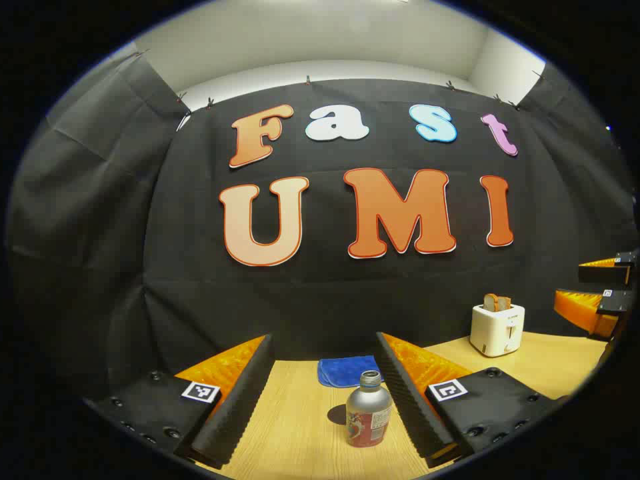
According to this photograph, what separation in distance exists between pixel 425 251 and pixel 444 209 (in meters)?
0.146

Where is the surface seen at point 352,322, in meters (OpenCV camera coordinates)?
(0.079, 0.228, 0.482)

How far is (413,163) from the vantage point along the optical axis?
535 mm

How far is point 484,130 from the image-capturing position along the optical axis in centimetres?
56.1

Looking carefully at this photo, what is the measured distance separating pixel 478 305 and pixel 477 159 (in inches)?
21.71

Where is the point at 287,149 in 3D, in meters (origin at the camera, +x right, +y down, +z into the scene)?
(-0.099, -0.305, 0.578)

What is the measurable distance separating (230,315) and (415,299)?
0.481m

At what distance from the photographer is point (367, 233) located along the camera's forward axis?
0.491 meters

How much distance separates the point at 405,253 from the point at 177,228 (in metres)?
0.646

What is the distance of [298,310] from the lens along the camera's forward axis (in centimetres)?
48.5

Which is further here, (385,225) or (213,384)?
(385,225)

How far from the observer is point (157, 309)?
1.594ft

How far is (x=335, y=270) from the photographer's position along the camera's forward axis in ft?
1.601

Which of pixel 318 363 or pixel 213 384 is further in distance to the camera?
pixel 318 363

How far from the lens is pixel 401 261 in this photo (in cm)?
48.7

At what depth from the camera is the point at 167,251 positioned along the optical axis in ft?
1.716

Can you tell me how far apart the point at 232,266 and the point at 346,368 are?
409 millimetres

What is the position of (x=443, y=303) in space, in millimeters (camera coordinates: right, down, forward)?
(337, 197, 491)

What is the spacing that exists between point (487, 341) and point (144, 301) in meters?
1.010

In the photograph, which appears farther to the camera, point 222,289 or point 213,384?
point 222,289

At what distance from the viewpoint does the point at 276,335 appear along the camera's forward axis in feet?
1.582
